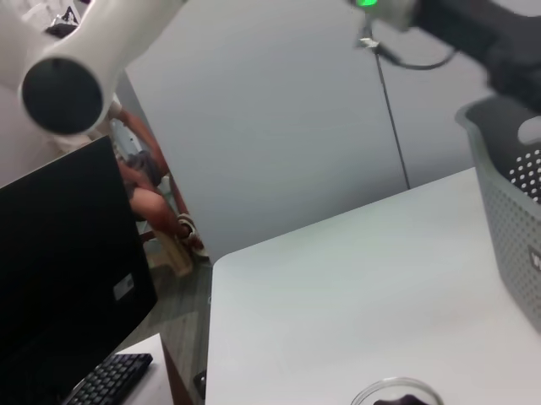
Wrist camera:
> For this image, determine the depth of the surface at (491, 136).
53 cm
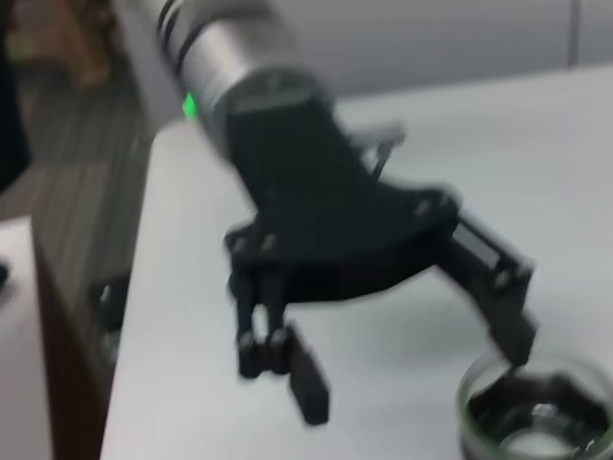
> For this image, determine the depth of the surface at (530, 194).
62 cm
